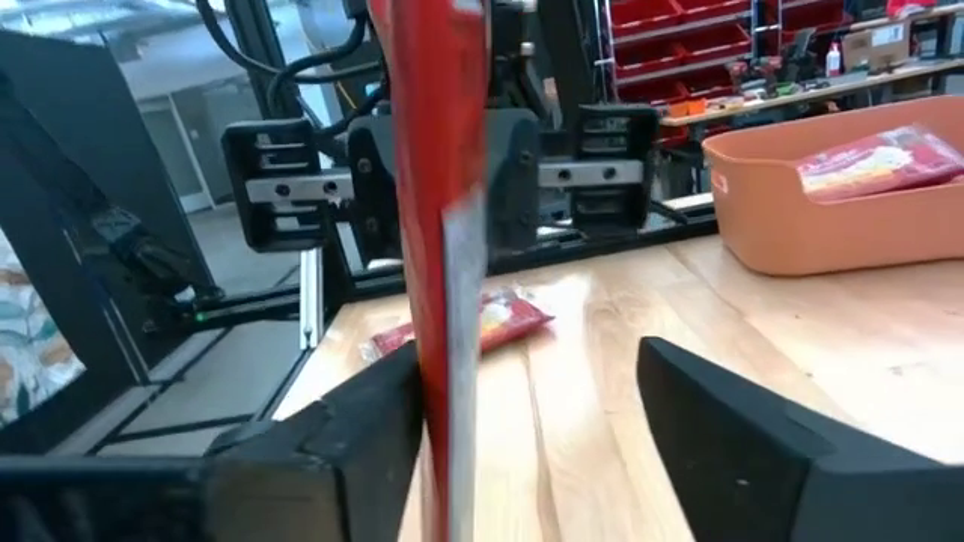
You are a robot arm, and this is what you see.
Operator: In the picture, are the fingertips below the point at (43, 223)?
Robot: Yes.
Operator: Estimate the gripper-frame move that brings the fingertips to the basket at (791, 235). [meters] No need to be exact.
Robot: right by 0.26 / down by 0.06 / forward by 0.32
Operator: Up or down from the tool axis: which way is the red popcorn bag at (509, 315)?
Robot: down
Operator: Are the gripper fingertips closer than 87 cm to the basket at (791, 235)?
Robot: Yes.
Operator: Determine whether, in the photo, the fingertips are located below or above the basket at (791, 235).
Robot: Below.
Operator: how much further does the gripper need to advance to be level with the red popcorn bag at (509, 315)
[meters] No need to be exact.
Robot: 0.33
